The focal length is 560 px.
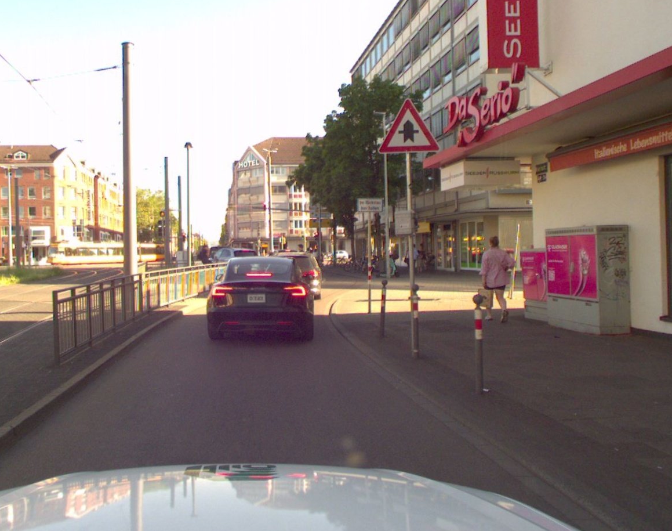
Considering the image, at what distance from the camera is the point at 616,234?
32.8ft

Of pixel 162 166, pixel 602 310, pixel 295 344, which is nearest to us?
pixel 295 344

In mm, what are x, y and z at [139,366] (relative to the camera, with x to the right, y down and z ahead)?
(-2657, 1336, 7172)

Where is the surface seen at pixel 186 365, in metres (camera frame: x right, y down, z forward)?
(-2.05, 1.34, 7.37)

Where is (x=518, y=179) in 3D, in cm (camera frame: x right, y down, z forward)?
(363, -178, 1274)

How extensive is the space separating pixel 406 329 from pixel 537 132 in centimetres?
397

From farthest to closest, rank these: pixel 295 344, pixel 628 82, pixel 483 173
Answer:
1. pixel 483 173
2. pixel 295 344
3. pixel 628 82

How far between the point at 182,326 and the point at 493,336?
5724 mm

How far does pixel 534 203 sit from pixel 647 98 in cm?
442

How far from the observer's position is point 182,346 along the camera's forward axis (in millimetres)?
8821

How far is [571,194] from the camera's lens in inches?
448

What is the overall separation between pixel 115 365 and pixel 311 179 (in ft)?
114

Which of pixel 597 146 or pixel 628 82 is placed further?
pixel 597 146

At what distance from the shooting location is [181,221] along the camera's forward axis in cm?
3612

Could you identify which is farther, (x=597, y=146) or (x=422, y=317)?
(x=422, y=317)

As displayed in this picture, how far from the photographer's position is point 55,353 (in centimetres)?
714

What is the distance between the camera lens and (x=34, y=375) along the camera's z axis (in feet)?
19.7

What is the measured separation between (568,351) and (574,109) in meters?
3.31

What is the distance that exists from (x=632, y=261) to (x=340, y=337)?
185 inches

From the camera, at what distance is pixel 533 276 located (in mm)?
12004

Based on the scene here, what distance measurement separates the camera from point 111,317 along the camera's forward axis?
9214mm

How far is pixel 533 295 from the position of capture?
12.1 meters

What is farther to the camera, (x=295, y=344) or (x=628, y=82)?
(x=295, y=344)
